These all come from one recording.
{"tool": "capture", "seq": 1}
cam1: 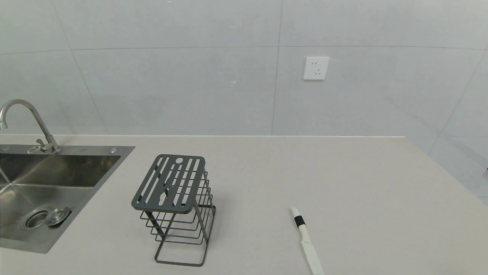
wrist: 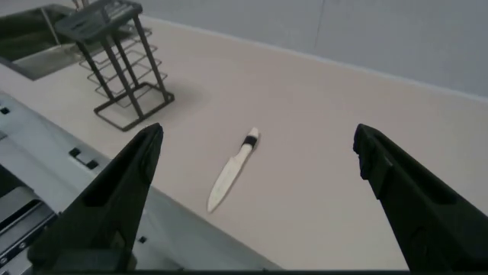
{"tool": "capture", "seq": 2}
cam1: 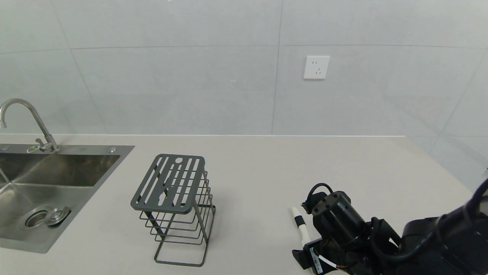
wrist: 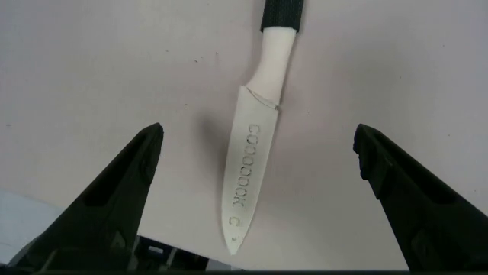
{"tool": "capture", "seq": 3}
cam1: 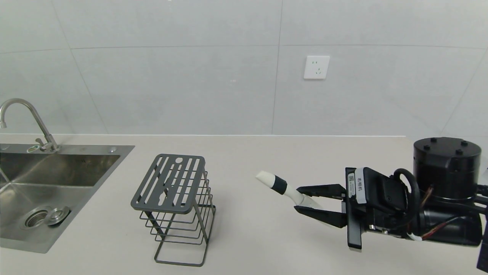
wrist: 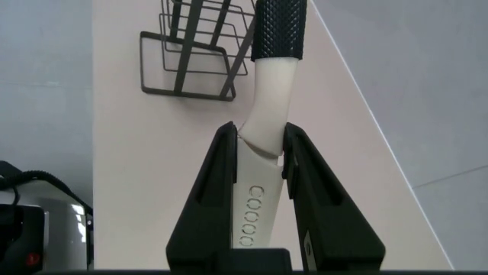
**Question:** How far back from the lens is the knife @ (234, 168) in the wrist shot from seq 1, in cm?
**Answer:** 41.7 centimeters

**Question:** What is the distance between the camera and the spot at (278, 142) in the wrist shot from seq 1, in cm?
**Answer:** 45.4 centimeters

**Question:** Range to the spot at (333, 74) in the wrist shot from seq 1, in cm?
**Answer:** 58.1 centimeters

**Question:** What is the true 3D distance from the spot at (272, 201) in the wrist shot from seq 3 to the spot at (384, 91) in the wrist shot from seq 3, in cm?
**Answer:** 55.6 centimeters

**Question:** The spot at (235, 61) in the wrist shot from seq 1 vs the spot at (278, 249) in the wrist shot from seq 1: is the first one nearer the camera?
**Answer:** No

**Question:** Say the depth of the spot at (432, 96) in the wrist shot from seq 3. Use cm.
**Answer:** 48.5 centimeters

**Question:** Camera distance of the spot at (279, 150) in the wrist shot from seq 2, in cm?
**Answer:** 15.1 centimeters

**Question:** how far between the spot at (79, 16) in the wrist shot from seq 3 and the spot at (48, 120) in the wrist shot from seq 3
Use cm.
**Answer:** 61.9 centimeters

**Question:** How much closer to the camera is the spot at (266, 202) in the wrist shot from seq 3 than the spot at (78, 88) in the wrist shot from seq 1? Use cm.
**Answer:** 51.0 centimeters

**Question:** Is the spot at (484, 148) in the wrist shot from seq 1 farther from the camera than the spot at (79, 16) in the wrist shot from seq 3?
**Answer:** No

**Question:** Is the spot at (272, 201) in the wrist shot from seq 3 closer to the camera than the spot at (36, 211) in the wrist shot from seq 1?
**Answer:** Yes

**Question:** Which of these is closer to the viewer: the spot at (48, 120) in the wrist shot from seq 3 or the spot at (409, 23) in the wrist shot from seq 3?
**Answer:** The spot at (409, 23) in the wrist shot from seq 3

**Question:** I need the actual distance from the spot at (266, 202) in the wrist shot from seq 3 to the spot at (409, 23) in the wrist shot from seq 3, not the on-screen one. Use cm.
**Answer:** 59.4 centimeters

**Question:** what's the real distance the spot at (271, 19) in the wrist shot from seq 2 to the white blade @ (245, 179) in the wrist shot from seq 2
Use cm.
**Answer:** 9.1 centimeters

